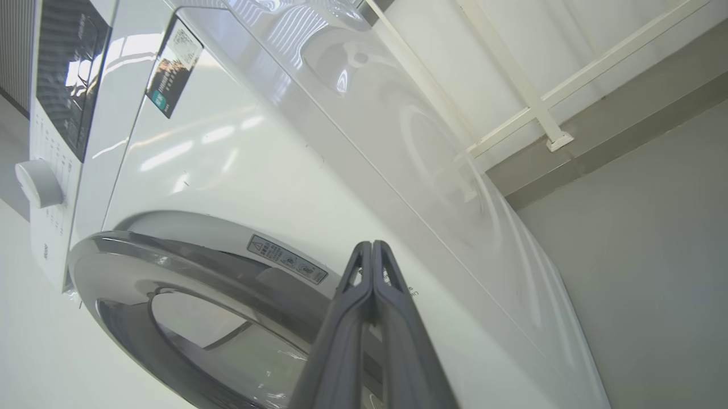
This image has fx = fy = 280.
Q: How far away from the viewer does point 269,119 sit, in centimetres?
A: I'd estimate 15.7 centimetres.
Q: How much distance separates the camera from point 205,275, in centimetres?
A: Around 17.6 centimetres.
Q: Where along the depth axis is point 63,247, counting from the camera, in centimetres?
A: Close to 31.4 centimetres.
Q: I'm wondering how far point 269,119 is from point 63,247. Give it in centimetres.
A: I'd say 36.5 centimetres.
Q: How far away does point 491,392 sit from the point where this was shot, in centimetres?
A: About 23.1 centimetres from the camera.
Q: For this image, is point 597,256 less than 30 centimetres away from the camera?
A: no
